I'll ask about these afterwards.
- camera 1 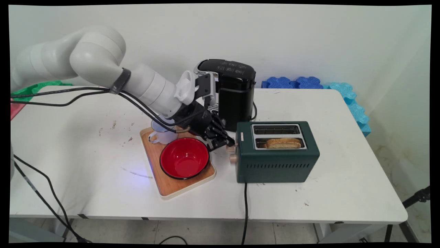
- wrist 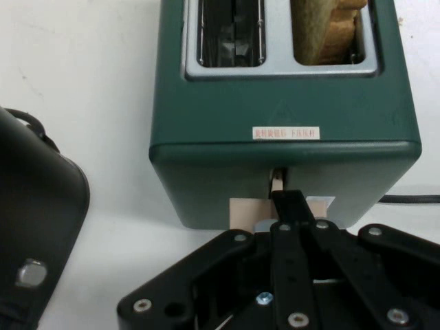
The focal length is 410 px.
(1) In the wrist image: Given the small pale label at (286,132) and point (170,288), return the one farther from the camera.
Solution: The small pale label at (286,132)
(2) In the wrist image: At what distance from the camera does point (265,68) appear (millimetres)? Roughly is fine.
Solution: 201 mm
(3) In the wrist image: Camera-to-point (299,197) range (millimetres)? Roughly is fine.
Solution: 183 mm
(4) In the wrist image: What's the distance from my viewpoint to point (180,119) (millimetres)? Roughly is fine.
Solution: 194 mm
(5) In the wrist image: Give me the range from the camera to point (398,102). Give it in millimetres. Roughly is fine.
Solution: 193 mm
